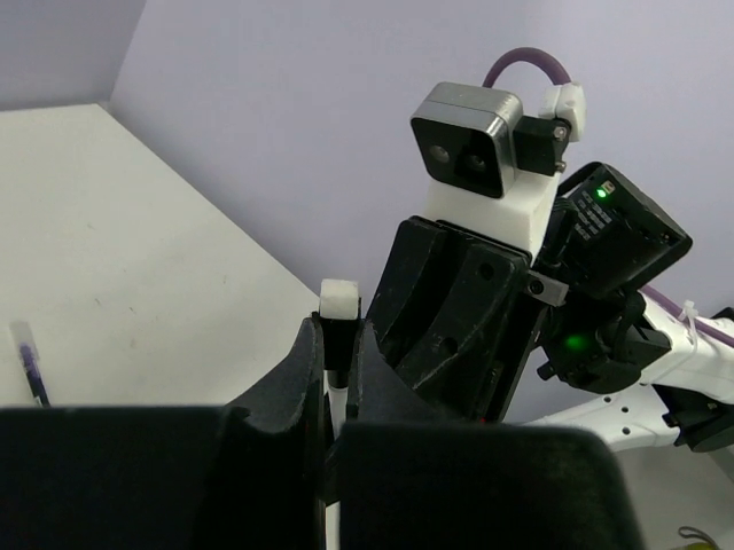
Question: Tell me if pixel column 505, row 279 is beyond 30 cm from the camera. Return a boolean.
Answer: False

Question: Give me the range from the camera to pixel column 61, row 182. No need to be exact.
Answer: About 58 cm.

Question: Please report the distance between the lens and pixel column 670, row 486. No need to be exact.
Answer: About 87 cm.

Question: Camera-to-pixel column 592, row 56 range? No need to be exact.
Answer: About 56 cm.

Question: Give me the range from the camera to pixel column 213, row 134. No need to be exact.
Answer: About 74 cm.

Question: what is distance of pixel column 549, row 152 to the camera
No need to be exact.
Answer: About 18 cm.

